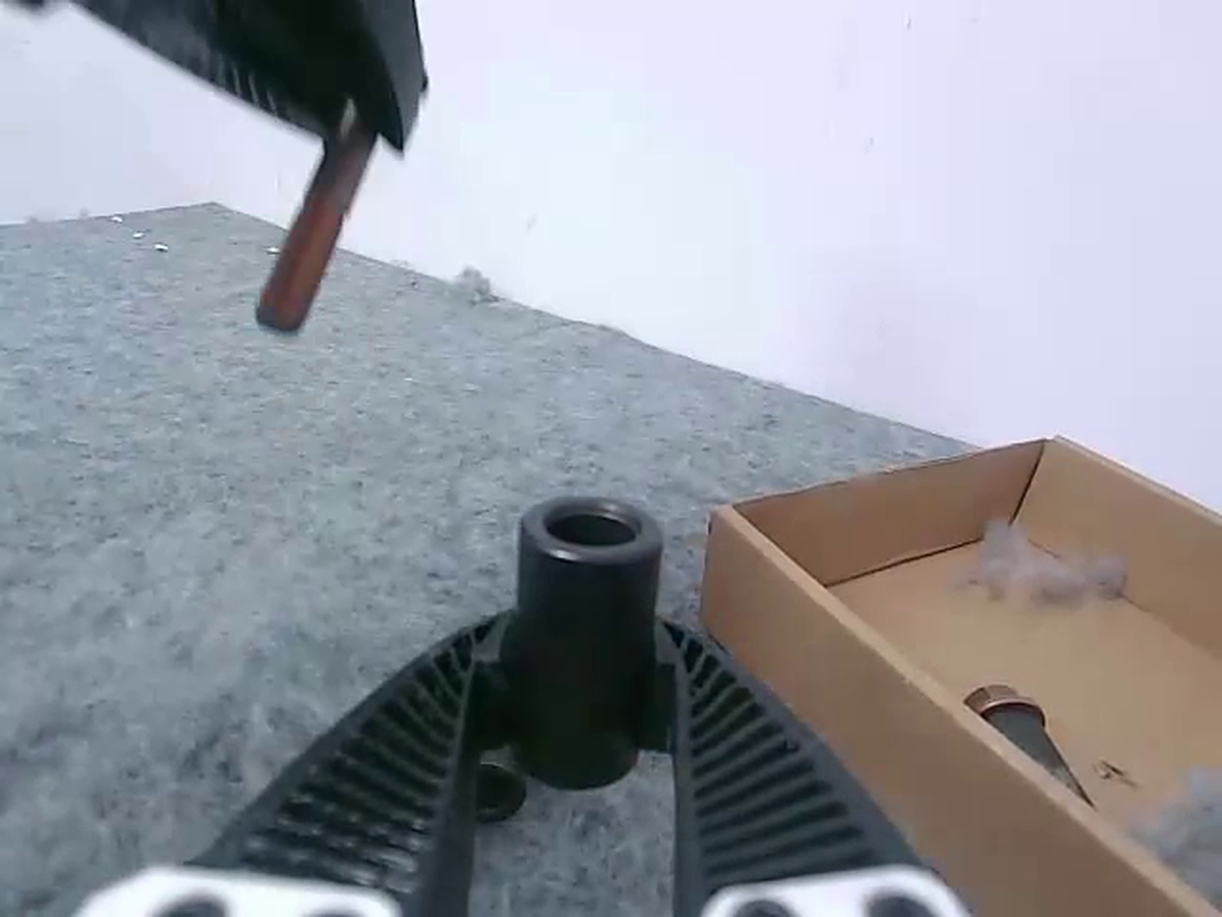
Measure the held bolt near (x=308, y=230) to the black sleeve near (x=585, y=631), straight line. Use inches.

~3.9 in

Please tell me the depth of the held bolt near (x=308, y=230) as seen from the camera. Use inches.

~6.4 in

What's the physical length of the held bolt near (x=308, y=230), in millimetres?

~44 mm

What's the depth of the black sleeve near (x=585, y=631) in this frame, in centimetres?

~11.0 cm

